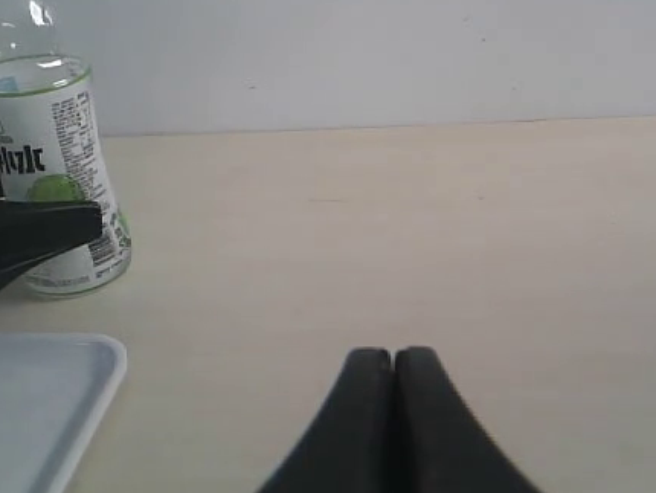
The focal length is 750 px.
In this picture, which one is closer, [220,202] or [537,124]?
[220,202]

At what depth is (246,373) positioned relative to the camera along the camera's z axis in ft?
1.385

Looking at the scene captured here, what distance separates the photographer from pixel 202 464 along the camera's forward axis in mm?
372

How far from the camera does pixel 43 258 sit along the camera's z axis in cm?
42.9

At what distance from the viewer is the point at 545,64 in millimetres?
653

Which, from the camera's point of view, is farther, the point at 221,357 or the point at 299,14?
the point at 299,14

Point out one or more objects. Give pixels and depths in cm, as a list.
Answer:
- bottle [45,147]: 42.7 cm

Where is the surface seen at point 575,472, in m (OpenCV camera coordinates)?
(0.115, 0.105, 0.352)

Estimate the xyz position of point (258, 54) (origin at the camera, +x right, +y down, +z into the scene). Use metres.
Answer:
(-0.062, -0.170, 0.663)

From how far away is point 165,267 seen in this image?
514mm

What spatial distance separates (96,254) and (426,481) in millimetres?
434

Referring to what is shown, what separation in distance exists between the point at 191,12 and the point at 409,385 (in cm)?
59.7

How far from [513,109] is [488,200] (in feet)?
0.510

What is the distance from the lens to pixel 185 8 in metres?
0.641

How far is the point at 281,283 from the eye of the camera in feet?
1.612

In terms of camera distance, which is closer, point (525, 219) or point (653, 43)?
point (525, 219)

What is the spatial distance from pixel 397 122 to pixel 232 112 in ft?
0.503

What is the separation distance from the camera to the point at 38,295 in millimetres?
496
